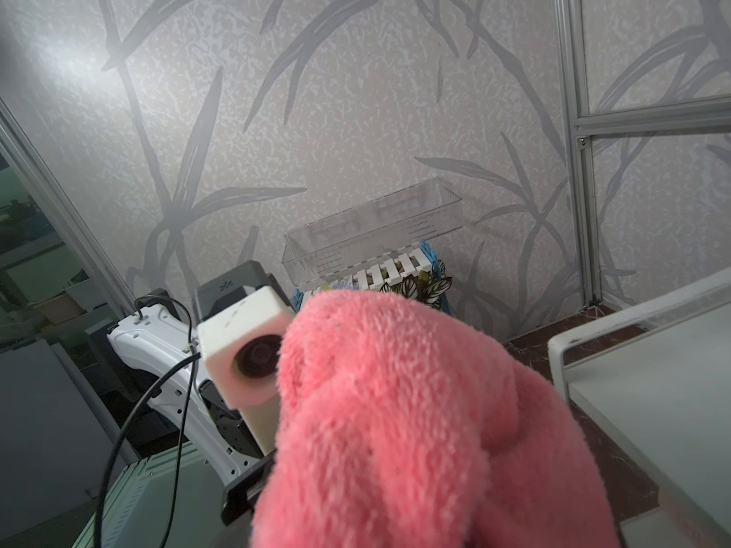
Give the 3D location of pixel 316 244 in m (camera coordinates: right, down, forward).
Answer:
(-0.107, -0.060, 0.673)

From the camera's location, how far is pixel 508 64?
60.9 centimetres

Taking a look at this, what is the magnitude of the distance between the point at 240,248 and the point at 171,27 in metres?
0.38

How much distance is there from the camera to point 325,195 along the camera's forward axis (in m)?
0.66

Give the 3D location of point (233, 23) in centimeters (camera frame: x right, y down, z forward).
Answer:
(-23.5, -41.7, 55.3)

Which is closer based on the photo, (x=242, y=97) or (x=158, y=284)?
(x=242, y=97)

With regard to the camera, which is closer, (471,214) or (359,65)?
(359,65)

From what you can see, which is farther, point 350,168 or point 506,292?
point 506,292

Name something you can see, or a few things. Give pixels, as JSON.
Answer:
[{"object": "dark grey housing", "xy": [230, 283]}]

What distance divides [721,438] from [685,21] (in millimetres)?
567

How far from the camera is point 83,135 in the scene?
58.7cm

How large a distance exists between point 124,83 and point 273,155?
0.28 m

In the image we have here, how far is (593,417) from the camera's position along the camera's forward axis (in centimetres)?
17.2

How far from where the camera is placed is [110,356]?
0.42 metres

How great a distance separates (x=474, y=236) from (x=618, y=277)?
12.97 inches

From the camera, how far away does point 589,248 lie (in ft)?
2.36

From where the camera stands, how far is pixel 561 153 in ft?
2.20

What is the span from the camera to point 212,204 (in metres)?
0.65
